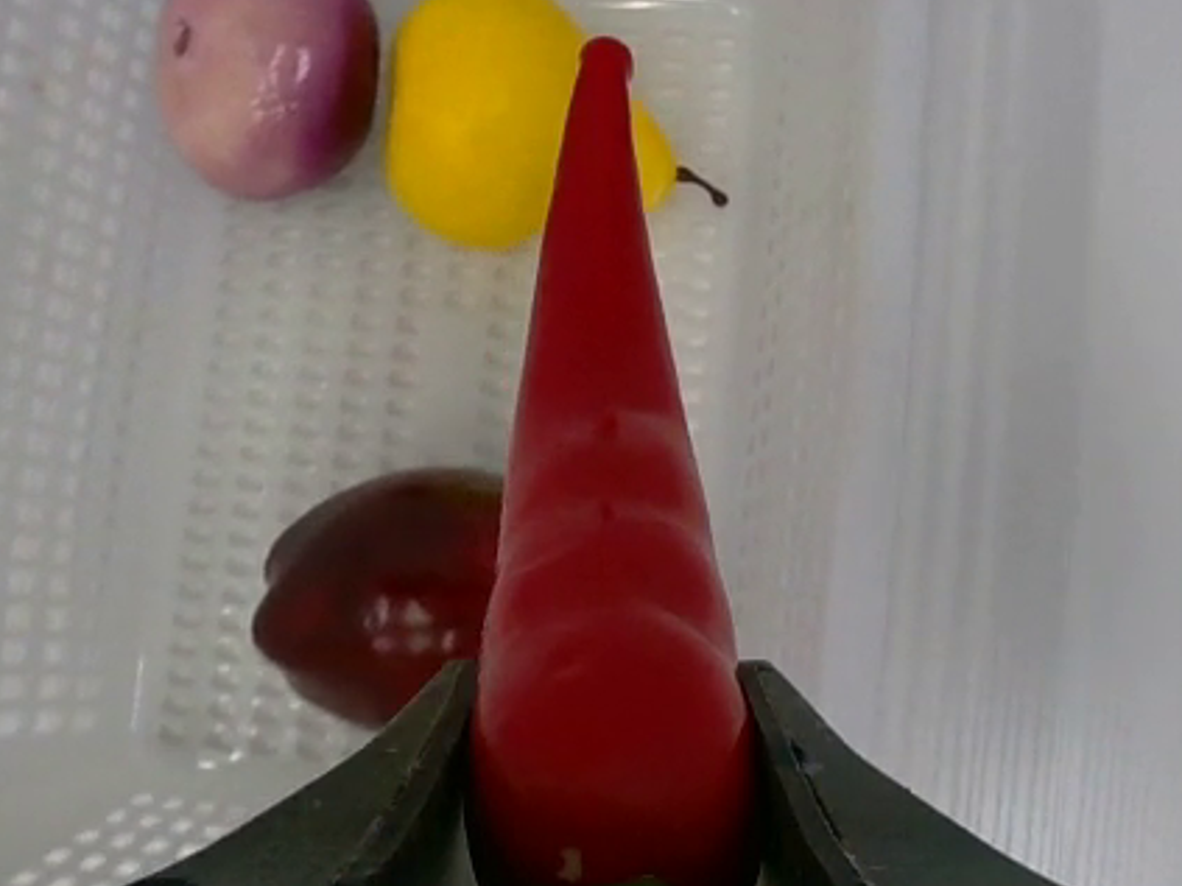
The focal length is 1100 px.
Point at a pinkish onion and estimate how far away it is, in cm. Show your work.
Pixel: (266, 60)
Edge pixels: (157, 61), (378, 61)
Span in the image = 378 - 157 = 221 px
Real span ≈ 6.3 cm
Distance = focal length × real span / span in the image = 1100 × 6.3 / 221 = 31.4 cm
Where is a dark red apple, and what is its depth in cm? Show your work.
Pixel: (378, 588)
Edge pixels: (347, 719), (400, 474)
Span in the image = √((400 - 347)² + (719 - 474)²) = 251 px
Real span ≈ 6.8 cm
Distance = focal length × real span / span in the image = 1100 × 6.8 / 251 = 29.8 cm
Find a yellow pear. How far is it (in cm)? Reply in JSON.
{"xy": [482, 113], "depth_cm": 30.0}
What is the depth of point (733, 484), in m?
0.342
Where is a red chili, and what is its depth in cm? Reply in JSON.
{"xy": [602, 554], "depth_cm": 13.0}
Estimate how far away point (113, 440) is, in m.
0.352
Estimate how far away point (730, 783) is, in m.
0.112
